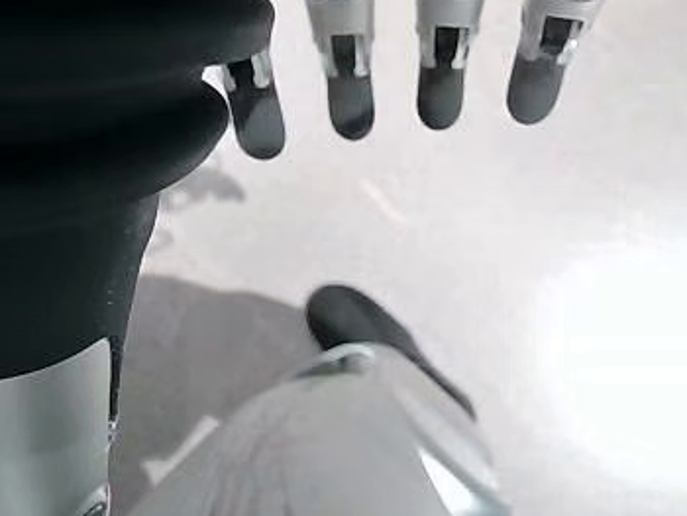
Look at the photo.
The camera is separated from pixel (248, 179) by 63.5 centimetres.
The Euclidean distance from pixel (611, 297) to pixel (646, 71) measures 22.2 centimetres.
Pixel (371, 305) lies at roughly 60.4 centimetres from the camera.
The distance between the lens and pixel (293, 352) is 62.8 centimetres.
